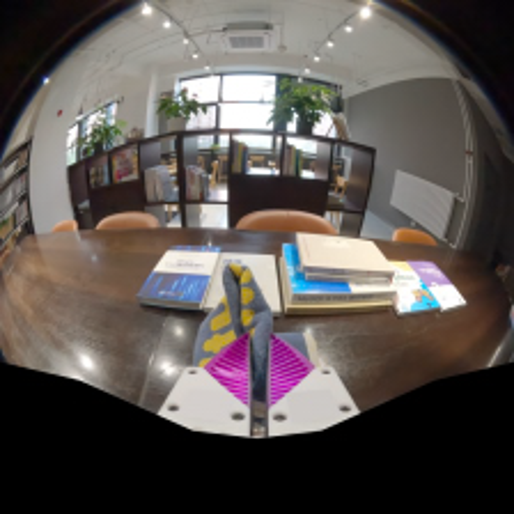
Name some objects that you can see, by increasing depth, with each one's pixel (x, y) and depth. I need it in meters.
beige book: [349, 306]; 0.379 m
blue white book: [299, 287]; 0.386 m
blue white book: [182, 278]; 0.420 m
white book: [320, 253]; 0.433 m
white book: [265, 269]; 0.487 m
orange chair: [129, 219]; 0.767 m
orange chair: [276, 219]; 0.791 m
orange chair: [405, 235]; 0.796 m
green potted plant: [306, 102]; 1.108 m
green potted plant: [182, 106]; 1.273 m
dark wooden bookshelf: [246, 193]; 1.404 m

